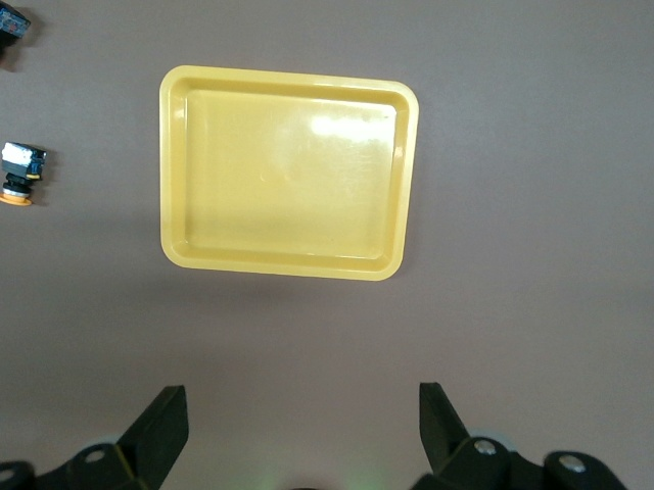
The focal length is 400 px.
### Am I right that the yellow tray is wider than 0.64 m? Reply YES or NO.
NO

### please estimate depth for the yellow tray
0.543 m

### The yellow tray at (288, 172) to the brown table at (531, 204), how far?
0.341 m

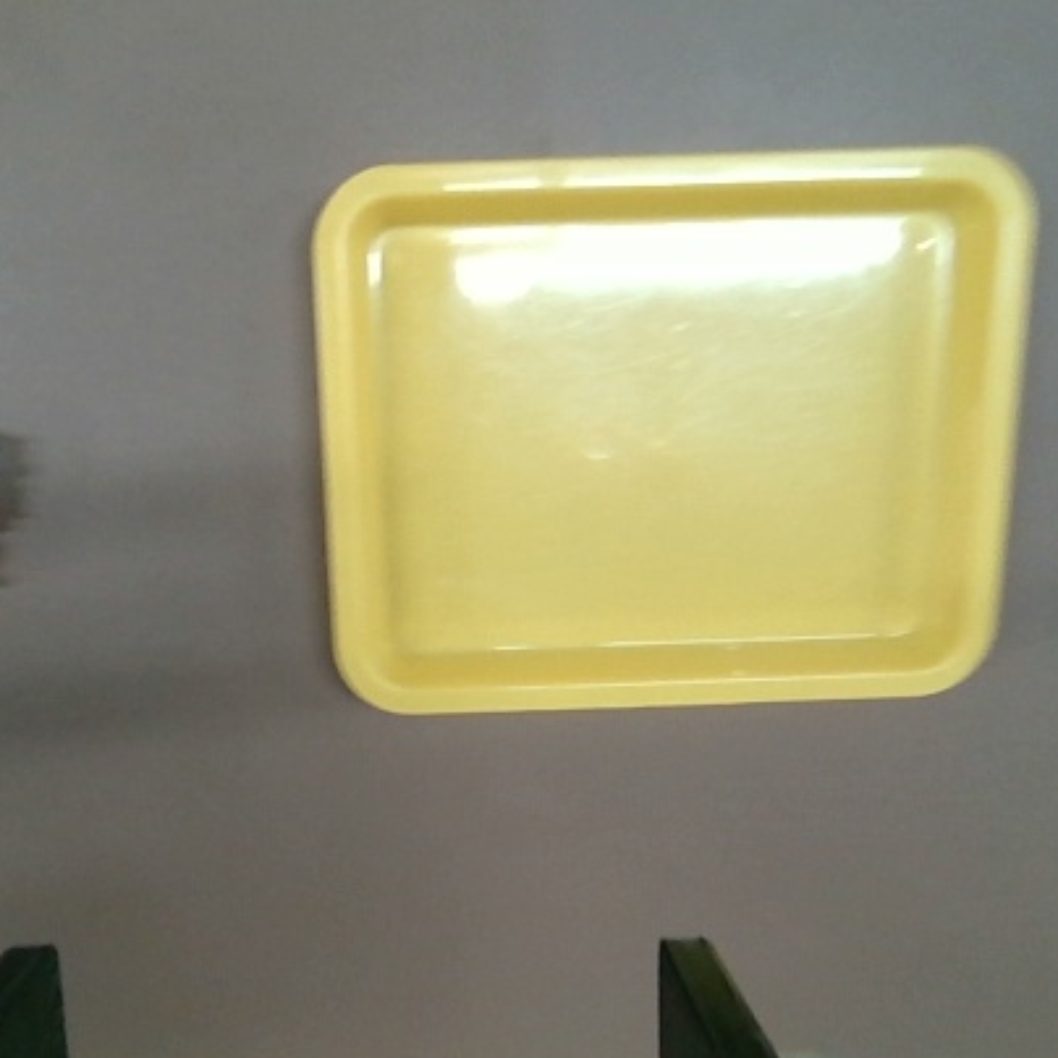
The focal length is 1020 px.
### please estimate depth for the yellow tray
0.513 m

